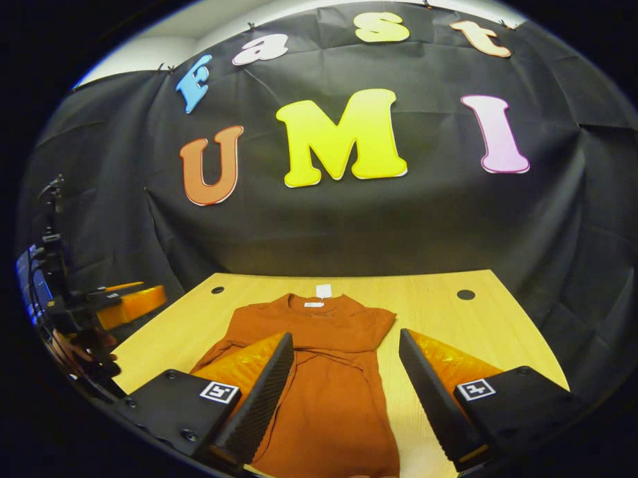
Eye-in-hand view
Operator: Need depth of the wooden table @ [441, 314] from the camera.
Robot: 47.4 centimetres
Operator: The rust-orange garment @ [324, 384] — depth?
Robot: 34.3 centimetres
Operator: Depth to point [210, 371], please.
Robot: 8.9 centimetres
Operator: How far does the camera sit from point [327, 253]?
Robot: 74.8 centimetres
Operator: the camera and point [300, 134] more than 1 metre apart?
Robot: no
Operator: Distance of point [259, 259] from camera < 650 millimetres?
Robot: no
